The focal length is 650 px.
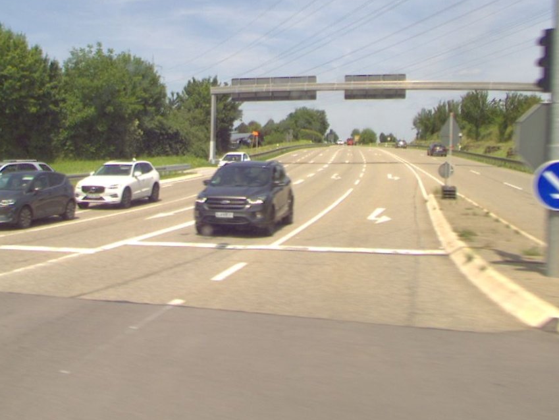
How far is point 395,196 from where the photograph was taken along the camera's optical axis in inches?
1106

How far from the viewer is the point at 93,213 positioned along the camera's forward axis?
67.4ft

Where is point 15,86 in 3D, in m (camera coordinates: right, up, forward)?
(-16.60, 7.43, 38.47)

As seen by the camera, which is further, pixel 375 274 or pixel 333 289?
pixel 375 274

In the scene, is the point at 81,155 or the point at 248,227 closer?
the point at 248,227

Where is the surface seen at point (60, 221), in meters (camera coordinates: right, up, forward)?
(-6.29, -0.35, 17.92)

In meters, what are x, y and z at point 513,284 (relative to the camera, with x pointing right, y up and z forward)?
(2.76, -0.85, 8.34)

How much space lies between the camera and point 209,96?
6387 cm

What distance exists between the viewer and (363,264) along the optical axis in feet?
36.2

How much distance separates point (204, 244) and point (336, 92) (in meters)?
45.4

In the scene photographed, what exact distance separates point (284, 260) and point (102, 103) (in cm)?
4095

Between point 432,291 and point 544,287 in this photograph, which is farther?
point 432,291

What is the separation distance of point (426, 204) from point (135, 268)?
16.0 m

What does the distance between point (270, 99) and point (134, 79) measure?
12.3 metres

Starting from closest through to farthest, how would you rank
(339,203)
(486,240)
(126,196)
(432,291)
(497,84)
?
(432,291)
(486,240)
(126,196)
(339,203)
(497,84)

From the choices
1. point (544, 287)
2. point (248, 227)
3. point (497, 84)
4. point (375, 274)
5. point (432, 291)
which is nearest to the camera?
point (544, 287)

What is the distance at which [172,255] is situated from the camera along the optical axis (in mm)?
11700

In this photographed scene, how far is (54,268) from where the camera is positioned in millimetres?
9999

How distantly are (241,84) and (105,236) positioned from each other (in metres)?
44.4

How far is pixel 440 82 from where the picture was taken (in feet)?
178

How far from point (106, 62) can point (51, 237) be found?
36.4 meters

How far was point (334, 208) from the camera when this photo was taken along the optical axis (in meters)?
22.6

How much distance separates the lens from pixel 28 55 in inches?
1582
